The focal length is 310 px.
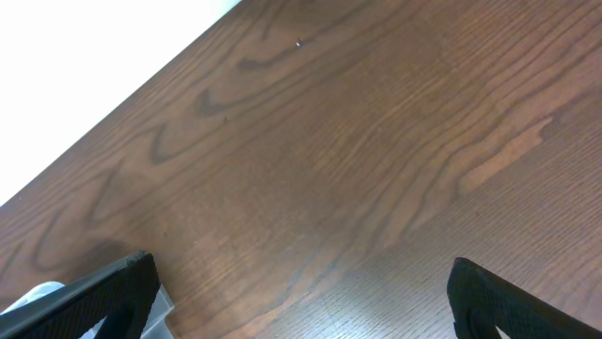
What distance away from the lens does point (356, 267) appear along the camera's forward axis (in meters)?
0.351

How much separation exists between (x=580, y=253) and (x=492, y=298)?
344 mm

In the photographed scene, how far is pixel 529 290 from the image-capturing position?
0.317m

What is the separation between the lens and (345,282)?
13.90 inches

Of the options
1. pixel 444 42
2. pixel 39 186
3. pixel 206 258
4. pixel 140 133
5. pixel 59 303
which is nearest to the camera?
pixel 59 303

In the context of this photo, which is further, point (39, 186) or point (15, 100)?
point (39, 186)

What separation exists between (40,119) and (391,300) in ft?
1.699

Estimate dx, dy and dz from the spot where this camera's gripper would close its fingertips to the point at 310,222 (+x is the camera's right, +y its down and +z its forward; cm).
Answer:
(1.5, 3.0, 26.9)

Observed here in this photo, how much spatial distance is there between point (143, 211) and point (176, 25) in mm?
246

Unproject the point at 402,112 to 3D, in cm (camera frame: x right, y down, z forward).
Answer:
(11.9, -6.4, 34.9)

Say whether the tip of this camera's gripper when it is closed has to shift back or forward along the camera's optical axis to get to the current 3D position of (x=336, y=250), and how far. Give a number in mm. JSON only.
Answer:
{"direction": "forward", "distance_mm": 262}

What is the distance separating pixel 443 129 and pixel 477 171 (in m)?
0.058

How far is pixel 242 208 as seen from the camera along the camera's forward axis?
381 mm

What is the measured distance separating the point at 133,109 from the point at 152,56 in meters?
0.077

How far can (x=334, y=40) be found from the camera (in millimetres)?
368

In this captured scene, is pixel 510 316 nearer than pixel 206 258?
Yes

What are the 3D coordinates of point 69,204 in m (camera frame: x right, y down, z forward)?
(-0.327, 0.052, 0.432)

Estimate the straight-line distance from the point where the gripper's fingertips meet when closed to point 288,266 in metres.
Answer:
0.285

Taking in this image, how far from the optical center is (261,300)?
14.64 inches

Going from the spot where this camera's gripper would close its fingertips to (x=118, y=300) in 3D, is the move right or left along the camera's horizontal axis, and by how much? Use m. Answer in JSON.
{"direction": "left", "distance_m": 0.047}

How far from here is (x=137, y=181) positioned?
41.2cm

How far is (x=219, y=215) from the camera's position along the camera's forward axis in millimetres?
387

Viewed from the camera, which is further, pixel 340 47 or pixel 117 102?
pixel 117 102

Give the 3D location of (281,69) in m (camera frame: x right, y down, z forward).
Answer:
(-0.021, -0.123, 0.379)

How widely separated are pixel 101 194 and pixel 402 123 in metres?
0.410

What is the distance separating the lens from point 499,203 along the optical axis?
0.326 metres

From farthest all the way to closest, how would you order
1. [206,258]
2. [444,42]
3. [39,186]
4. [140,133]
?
1. [39,186]
2. [140,133]
3. [206,258]
4. [444,42]
